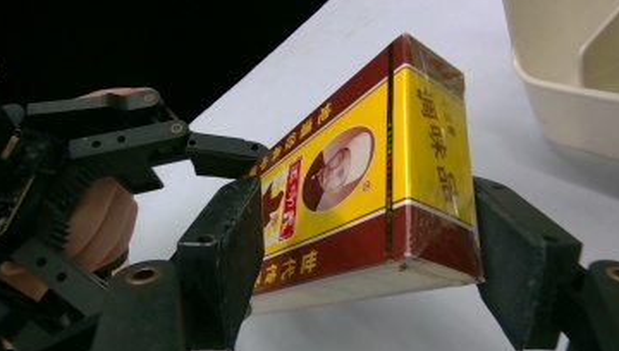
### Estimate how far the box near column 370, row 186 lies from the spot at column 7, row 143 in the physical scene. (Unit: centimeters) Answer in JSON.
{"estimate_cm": 14.9}

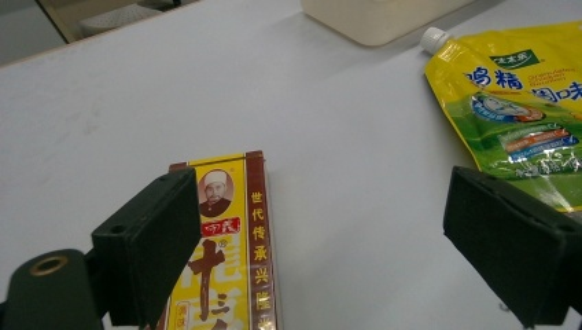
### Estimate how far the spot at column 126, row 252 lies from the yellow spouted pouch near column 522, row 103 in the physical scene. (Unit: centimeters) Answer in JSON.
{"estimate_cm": 24.3}

